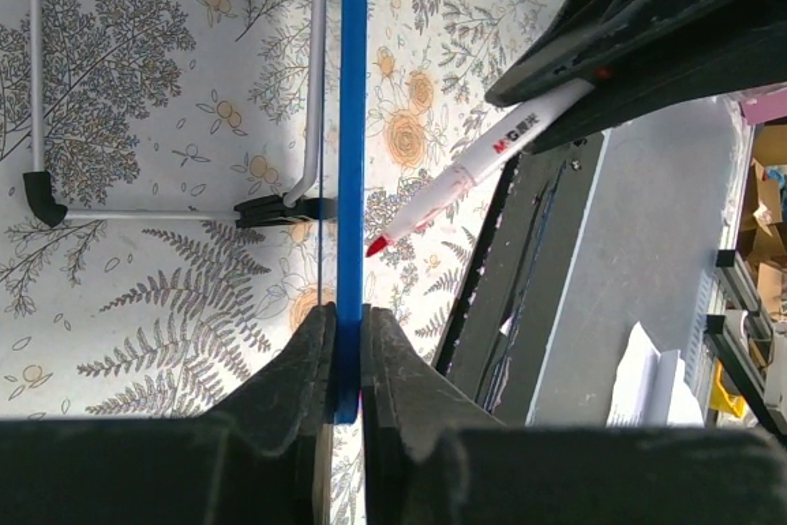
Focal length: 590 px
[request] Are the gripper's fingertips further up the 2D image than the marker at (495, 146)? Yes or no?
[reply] no
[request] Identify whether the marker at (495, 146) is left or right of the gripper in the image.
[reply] right
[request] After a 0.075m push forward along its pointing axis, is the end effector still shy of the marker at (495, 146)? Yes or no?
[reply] no
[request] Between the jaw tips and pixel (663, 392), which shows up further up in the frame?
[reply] the jaw tips
